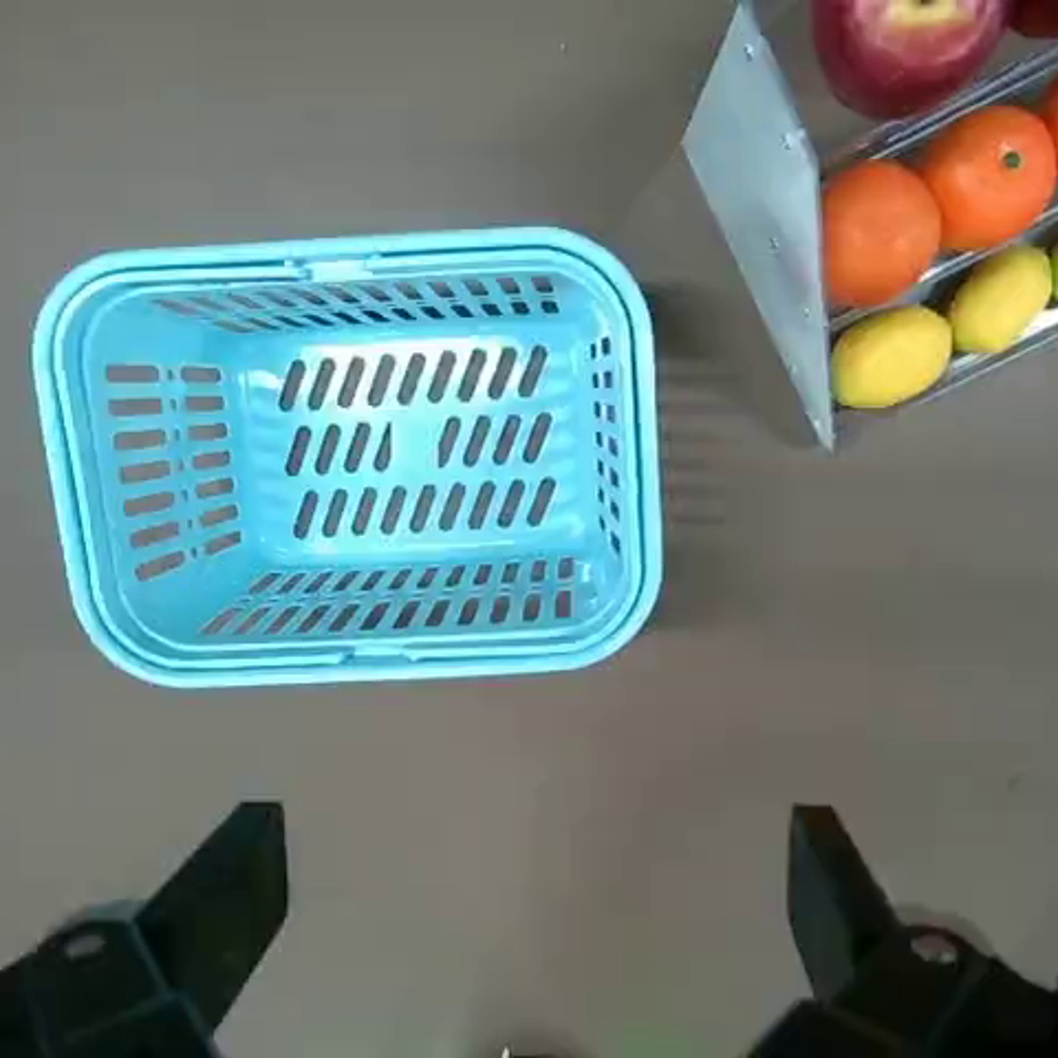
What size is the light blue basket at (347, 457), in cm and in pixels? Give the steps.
Real size ≈ 31.8 cm
Edge pixels: (51, 476), (656, 443)
Size in pixels = √((656 - 51)² + (476 - 443)²) = 606 px
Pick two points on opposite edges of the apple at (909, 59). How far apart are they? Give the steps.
Real size ≈ 6.7 cm
Edge pixels: (818, 59), (986, 59)
Size in pixels = 986 - 818 = 168 px
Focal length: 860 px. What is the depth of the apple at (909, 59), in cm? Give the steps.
Distance from the camera = focal length × real size / size in pixels = 860 × 6.7 / 168 = 34.3 cm
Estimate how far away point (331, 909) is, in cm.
68.8
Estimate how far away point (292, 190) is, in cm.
59.3
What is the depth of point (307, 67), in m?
0.58
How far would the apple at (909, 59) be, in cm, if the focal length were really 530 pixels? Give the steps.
Distance from the camera = focal length × real size / size in pixels = 530 × 6.7 / 168 = 21.1 cm
